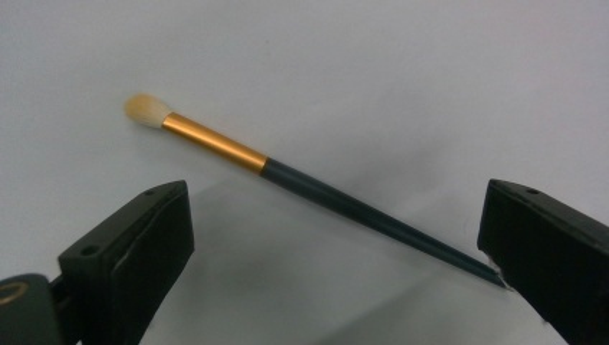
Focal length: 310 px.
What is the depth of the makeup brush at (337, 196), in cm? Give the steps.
Actual size ≈ 14.6 cm
Edges: (126, 101), (481, 261)
Apparent size = sqrt((481 - 126)^2 + (261 - 101)^2) = 389 px
Distance = focal length * actual size / apparent size = 310 * 14.6 / 389 = 11.6 cm
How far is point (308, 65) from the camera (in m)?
0.117
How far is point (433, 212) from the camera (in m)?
0.123
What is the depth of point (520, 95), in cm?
13.0
